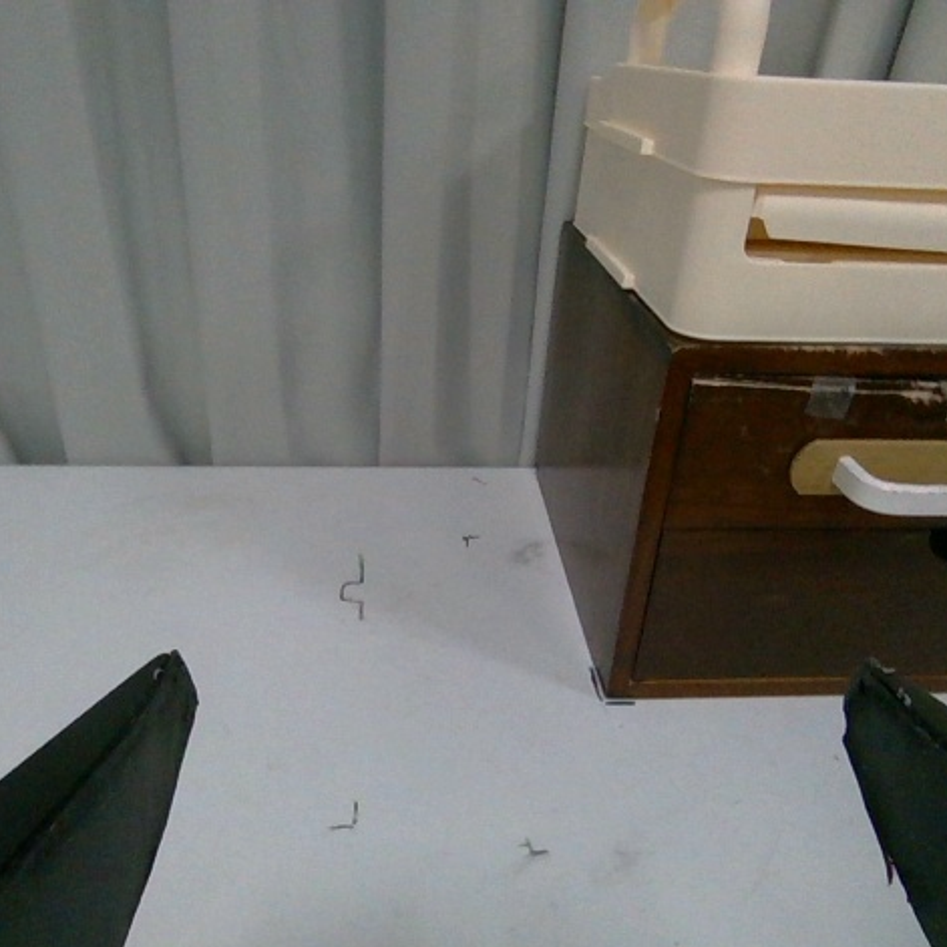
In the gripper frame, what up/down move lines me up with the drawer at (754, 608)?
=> 190 millimetres down
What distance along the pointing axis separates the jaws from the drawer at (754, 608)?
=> 253 millimetres
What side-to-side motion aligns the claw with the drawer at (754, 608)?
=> 161 millimetres right
